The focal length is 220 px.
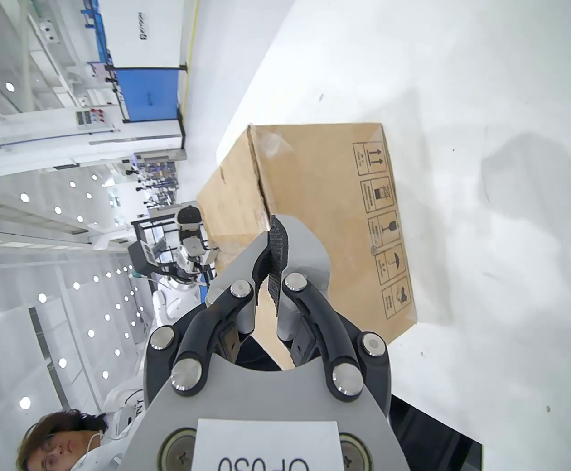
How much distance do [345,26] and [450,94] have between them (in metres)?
0.157

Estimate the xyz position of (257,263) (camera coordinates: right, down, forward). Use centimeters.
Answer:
(-1.4, 1.3, 10.4)

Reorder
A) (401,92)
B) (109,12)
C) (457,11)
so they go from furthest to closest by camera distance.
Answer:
(109,12) → (401,92) → (457,11)

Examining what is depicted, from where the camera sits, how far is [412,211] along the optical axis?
0.238 metres

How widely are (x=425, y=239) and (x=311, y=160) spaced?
0.153 metres

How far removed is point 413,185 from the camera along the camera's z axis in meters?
0.230

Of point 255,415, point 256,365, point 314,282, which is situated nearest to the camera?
point 255,415

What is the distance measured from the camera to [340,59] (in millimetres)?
258

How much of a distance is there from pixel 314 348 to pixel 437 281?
222 millimetres

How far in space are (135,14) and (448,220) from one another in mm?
3549

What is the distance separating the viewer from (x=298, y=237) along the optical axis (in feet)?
0.331

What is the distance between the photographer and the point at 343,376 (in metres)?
0.062

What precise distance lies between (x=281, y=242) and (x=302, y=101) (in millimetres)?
321

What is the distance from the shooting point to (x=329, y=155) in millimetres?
200

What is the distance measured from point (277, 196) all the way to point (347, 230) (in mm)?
80

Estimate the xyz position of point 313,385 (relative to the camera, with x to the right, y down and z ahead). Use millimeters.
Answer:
(8, 43, 63)

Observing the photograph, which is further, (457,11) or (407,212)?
(407,212)

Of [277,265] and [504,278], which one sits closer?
[277,265]

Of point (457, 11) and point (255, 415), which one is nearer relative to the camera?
point (255, 415)

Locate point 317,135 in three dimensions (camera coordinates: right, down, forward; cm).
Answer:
(2.8, -9.1, 19.3)

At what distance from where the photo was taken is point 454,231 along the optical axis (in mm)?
207

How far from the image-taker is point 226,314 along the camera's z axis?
0.246 feet

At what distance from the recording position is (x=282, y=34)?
332 millimetres
